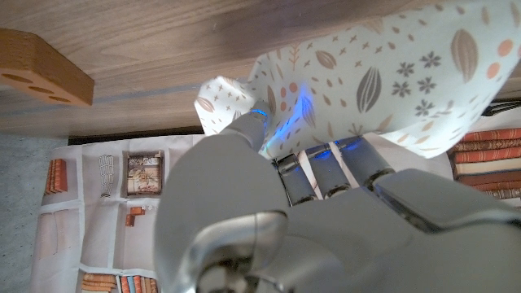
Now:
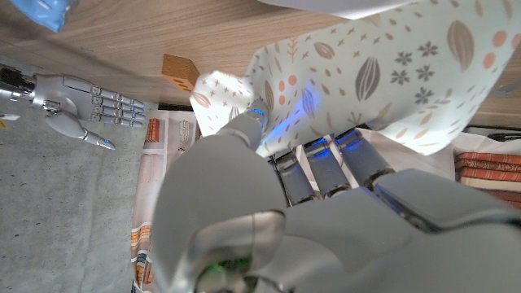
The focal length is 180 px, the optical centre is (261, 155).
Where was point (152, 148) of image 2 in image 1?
[57, 202]
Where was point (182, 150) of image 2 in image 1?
[108, 196]
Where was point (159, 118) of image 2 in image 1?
[66, 157]
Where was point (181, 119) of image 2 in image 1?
[101, 153]
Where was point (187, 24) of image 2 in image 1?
out of view
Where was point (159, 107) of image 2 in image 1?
[69, 143]
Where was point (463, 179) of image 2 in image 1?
[457, 167]
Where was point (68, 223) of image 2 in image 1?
out of view
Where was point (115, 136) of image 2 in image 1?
out of view
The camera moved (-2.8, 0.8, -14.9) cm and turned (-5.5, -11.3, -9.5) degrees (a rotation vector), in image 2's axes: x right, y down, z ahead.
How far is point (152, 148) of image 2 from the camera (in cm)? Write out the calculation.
Match in image 1: (57, 202)
Lens distortion: small
Corrected for the turn = (57, 202) rotated by (5.5, 11.3, 9.5) degrees = (123, 152)
Parallax in x = 123 - 152 = -29 px
Pixels from centre = 123 - 261 = -138 px
Depth = (focal length × move right - pixels from centre × move ahead) / parallax = (180 × (-2.8) - (-138) × (-14.9)) / (-29) = (-504 - 2056.2) / (-29) = -2560.2 / (-29) = 88.3 cm
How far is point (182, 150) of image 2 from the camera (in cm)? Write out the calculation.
Match in image 1: (108, 196)
Lens distortion: small
Corrected for the turn = (108, 196) rotated by (5.5, 11.3, 9.5) degrees = (159, 155)
Parallax in x = 159 - 182 = -23 px
Pixels from centre = 159 - 261 = -102 px
Depth = (focal length × move right - pixels from centre × move ahead) / parallax = (180 × (-2.8) - (-102) × (-14.9)) / (-23) = (-504 - 1519.8) / (-23) = -2023.8 / (-23) = 88.0 cm
